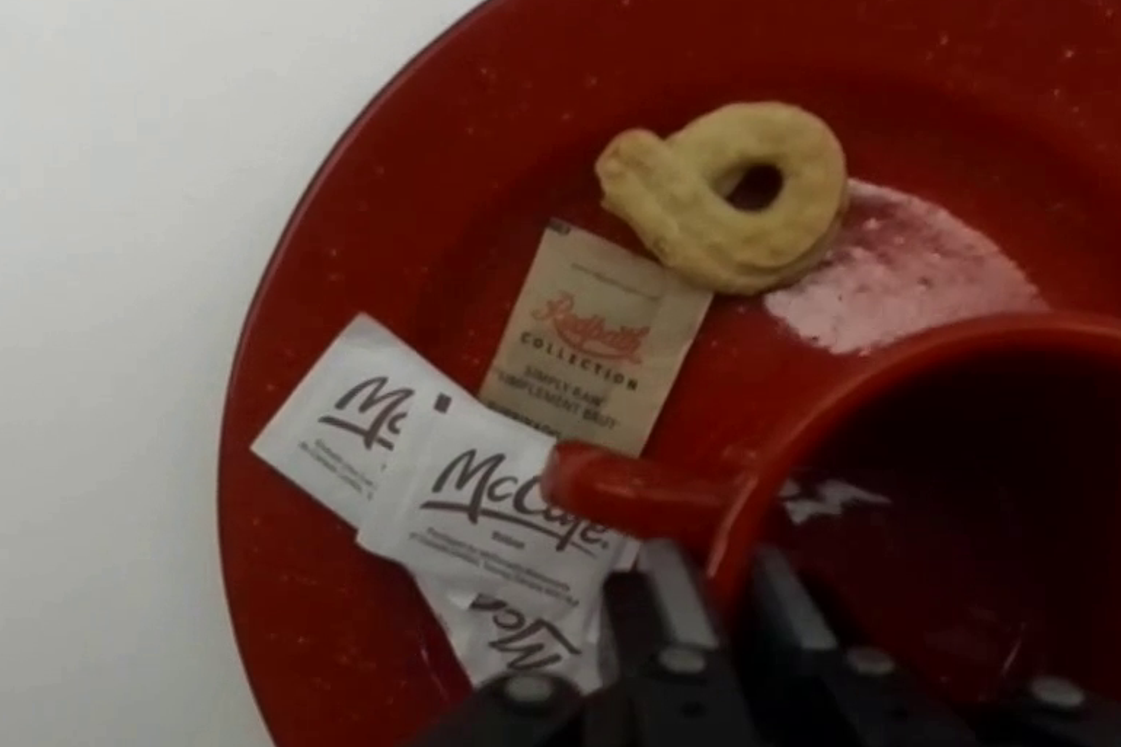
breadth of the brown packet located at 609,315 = 4.1 centimetres
